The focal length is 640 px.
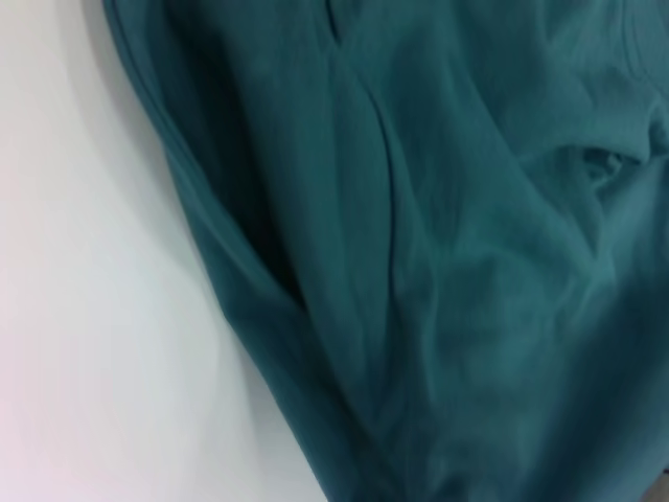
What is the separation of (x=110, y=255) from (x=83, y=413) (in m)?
0.041

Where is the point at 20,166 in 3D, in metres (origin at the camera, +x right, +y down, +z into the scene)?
(-0.072, -0.021, 0.151)

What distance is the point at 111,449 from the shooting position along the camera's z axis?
0.554 feet

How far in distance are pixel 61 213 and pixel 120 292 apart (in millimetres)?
25

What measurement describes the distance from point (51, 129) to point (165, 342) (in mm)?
63

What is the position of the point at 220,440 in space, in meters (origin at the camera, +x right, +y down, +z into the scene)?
(-0.032, 0.055, 0.191)

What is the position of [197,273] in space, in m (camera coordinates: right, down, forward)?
(-0.038, 0.005, 0.183)

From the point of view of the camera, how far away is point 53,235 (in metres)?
0.157

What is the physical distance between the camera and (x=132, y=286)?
0.561 ft

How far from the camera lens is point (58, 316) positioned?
0.519ft

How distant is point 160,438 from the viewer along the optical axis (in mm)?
178

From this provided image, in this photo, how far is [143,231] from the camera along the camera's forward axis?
17.2 centimetres

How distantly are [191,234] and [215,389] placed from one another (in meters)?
0.047

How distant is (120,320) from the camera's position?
16.9 cm

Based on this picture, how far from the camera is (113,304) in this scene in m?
0.167

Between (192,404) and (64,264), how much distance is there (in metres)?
0.055

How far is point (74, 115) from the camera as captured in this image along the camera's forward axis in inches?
6.23

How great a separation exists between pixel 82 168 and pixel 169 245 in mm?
31
